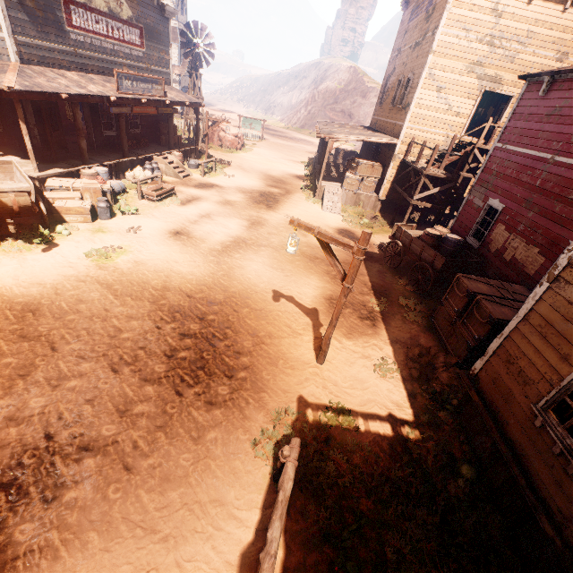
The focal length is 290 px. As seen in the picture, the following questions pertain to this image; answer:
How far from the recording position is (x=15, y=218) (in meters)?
9.77

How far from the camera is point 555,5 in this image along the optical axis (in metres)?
12.9

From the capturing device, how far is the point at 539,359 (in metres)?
4.50

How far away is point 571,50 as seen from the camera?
1362 centimetres

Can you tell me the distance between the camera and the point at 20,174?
30.4 ft

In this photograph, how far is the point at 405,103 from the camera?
16344 mm

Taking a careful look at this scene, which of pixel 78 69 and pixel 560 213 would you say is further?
pixel 78 69

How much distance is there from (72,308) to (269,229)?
320 inches

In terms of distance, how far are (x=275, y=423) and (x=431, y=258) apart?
25.6 feet

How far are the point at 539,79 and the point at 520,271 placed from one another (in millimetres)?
6500

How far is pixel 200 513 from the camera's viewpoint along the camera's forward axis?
4.07 metres

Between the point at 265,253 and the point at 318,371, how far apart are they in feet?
18.5

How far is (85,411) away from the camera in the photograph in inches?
194

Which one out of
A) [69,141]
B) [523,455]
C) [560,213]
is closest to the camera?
[523,455]

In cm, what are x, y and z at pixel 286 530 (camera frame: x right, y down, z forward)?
(1, 348, 408)

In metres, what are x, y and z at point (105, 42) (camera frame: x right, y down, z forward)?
(-8.68, -11.68, 13.72)

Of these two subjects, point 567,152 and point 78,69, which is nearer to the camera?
point 567,152

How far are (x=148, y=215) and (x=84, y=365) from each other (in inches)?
310

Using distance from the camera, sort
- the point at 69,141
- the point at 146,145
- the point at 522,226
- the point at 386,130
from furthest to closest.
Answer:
1. the point at 386,130
2. the point at 146,145
3. the point at 69,141
4. the point at 522,226

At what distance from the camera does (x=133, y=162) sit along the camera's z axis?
15.1 metres

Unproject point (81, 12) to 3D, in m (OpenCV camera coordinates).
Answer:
(-8.81, -11.77, 12.29)

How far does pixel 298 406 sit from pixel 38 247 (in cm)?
890

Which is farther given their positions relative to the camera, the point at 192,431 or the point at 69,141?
the point at 69,141
